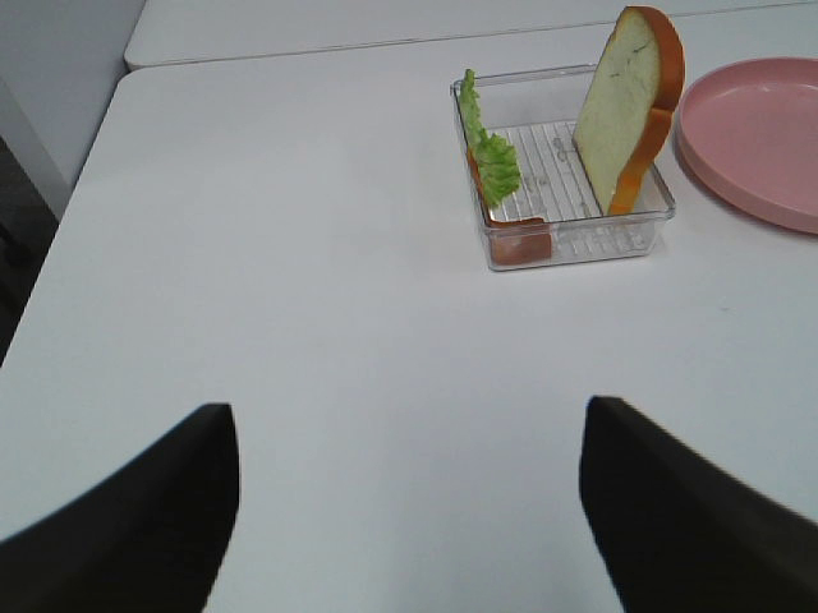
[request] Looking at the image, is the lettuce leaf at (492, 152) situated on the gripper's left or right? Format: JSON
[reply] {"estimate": "right"}
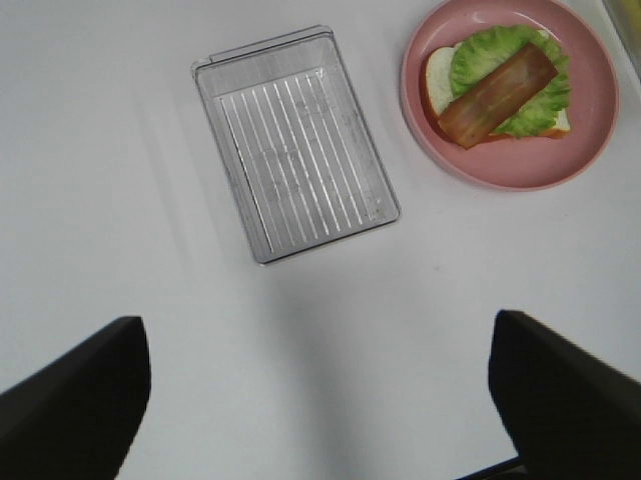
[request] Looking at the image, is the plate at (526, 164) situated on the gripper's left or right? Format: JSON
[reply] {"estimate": "right"}
